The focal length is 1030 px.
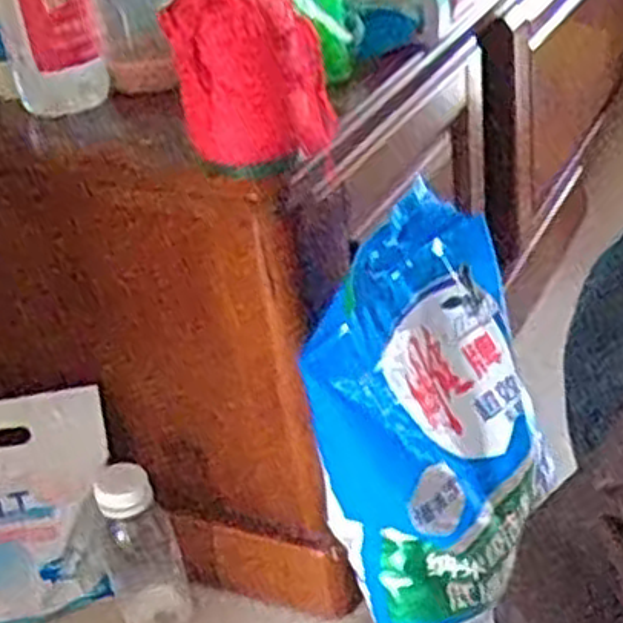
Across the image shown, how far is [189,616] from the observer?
835 mm

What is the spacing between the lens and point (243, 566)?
2.709 feet

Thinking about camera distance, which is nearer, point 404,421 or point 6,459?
point 404,421

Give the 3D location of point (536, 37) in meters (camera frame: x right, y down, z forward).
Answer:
(0.236, -0.287, 1.086)

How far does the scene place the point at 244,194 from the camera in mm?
651

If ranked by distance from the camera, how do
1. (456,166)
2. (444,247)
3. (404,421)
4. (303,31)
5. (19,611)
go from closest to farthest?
(303,31) → (404,421) → (444,247) → (19,611) → (456,166)

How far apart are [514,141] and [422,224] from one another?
357 mm

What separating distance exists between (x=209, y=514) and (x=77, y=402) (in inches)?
5.40

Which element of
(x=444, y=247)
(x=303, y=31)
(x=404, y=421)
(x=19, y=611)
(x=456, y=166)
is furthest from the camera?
(x=456, y=166)

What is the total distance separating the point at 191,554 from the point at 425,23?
461mm

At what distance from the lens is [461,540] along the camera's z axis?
0.723m

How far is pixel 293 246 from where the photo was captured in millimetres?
697

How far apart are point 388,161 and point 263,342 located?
0.591 ft

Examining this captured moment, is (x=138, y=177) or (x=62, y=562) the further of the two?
(x=62, y=562)

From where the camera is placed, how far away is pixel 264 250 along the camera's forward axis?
68.2 centimetres

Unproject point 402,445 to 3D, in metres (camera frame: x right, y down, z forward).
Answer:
(0.063, 0.093, 0.710)

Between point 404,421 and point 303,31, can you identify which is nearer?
point 303,31

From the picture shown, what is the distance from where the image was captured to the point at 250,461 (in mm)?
811

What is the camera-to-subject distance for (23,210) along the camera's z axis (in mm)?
818

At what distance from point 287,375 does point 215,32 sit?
0.871 feet

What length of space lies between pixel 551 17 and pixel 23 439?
714mm

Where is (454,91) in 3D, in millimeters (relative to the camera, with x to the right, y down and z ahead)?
(125, -191, 903)

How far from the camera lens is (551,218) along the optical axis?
1.209m
